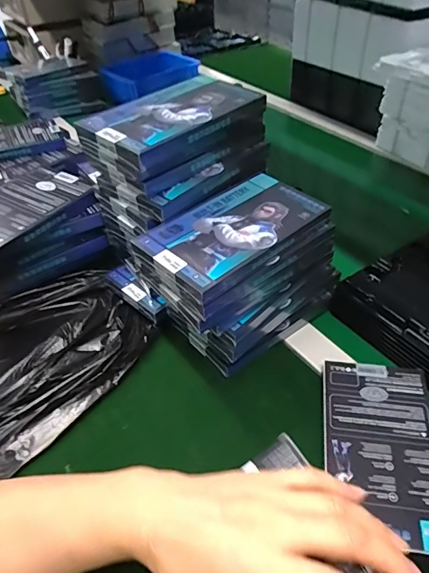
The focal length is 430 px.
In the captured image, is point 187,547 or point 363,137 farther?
point 363,137

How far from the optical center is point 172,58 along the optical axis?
109.7 cm

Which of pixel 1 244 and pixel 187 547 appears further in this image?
pixel 1 244

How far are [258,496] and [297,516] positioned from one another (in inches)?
0.98

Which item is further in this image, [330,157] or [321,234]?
[330,157]

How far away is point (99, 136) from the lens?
1.293ft

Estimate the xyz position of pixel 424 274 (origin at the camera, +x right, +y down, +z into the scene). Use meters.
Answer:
(0.240, -0.014, 0.486)

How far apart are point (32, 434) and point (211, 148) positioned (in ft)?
1.040

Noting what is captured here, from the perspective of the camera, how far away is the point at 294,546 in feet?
0.733

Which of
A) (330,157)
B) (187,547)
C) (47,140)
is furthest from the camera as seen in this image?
(330,157)

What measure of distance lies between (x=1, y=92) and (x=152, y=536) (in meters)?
1.113

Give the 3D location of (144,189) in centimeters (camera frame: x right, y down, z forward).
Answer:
(-6.4, -8.9, 40.5)

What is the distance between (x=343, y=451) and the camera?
34.8 cm

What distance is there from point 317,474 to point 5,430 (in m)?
0.280

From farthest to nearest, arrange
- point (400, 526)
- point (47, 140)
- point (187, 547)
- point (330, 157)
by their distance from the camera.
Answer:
point (330, 157)
point (47, 140)
point (400, 526)
point (187, 547)

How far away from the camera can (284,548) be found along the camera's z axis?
22.2 cm

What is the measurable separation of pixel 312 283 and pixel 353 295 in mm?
63

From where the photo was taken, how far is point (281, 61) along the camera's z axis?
1.297 meters

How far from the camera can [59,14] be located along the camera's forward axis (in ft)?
3.753

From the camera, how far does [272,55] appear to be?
128.7 cm

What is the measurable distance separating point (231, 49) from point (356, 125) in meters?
0.620

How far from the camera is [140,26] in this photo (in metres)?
1.022

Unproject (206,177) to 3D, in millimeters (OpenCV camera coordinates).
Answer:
(-8, -108, 440)
